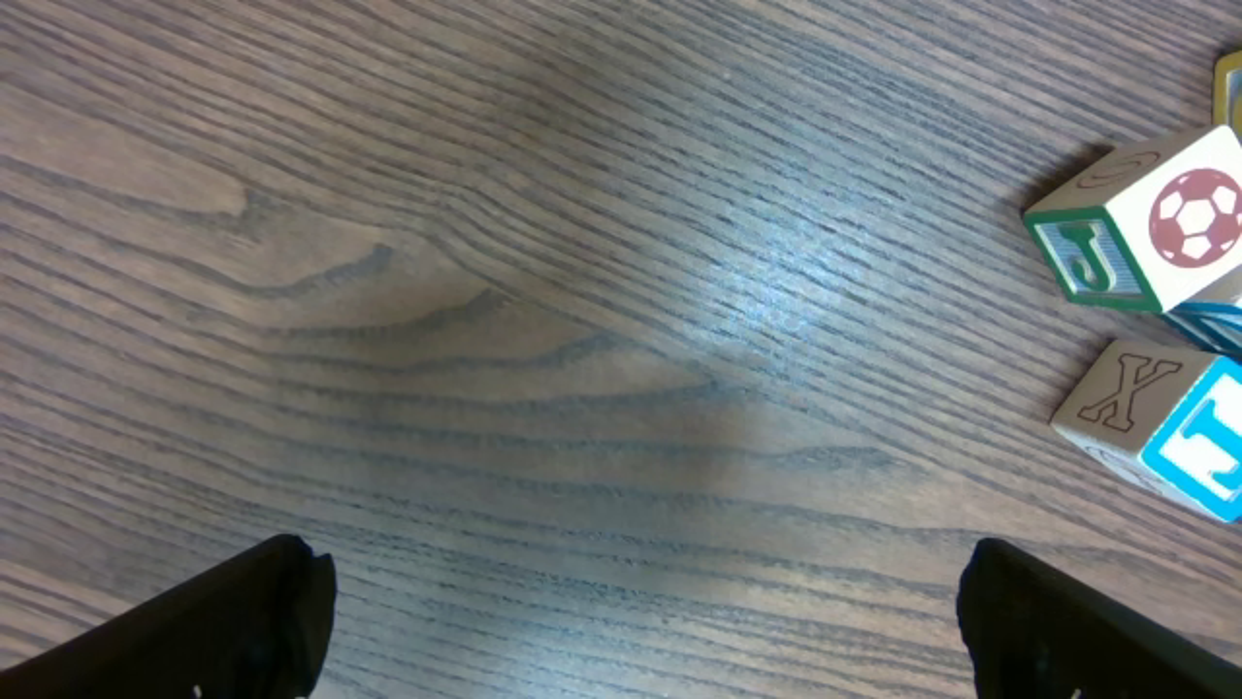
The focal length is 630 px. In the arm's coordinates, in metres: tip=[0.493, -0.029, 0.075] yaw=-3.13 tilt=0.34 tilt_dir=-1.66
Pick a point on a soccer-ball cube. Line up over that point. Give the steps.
Soccer-ball cube: at (1145, 232)
Where the gripper would land: (609, 439)
Gap right in the picture ≈ 0.118 m
Gap up in the picture ≈ 0.056 m
Picture right, in the arm's axes = (cos(yaw), sin(yaw)) = (cos(-3.13), sin(-3.13)) = (-1.000, -0.012)
Picture up, in the arm's axes = (-sin(yaw), cos(yaw)) = (0.012, -1.000)
Move = gap right × picture right + gap up × picture up = 0.118 × (-1.000, -0.012) + 0.056 × (0.012, -1.000) = (-0.117, -0.057) m
Goal = tip + move = (0.493, -0.029) + (-0.117, -0.057) = (0.376, -0.086) m
Length of the move = √((-0.117)² + (-0.057)²) = 0.130 m
Already lined up (within 0.02 m)? 0.130 ≥ 0.02, so no
